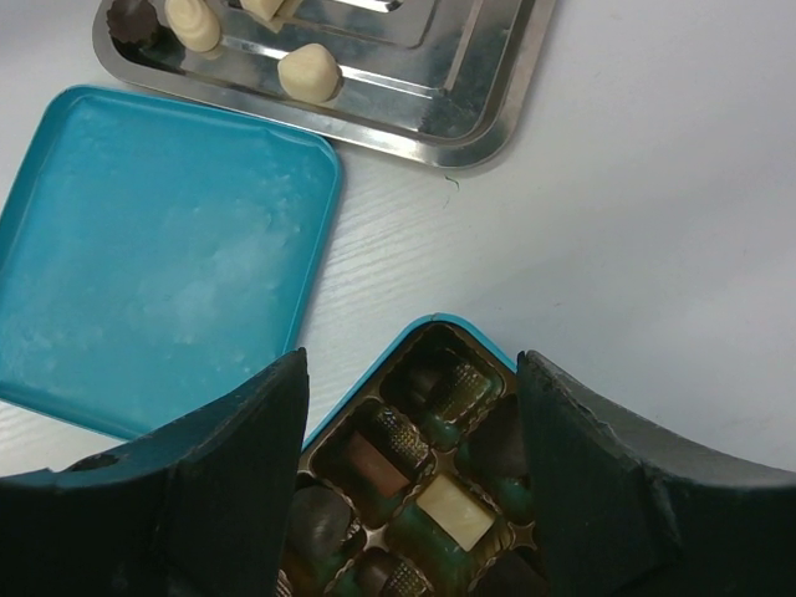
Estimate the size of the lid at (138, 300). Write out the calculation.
Actual span ≈ 19.1 cm
Opposite edges: (98, 431), (200, 105)
Span in the image = √((200 − 98)² + (431 − 105)²) = 342 px
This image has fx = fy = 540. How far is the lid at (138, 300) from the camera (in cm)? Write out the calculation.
Distance = focal length × actual span / span in the image = 540 × 19.1 / 342 = 30.2 cm
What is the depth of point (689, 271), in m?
0.272
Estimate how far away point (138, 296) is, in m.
0.299
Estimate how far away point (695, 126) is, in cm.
28.2
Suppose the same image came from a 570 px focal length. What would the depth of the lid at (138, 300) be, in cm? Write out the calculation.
Distance = focal length × actual span / span in the image = 570 × 19.1 / 342 = 31.8 cm
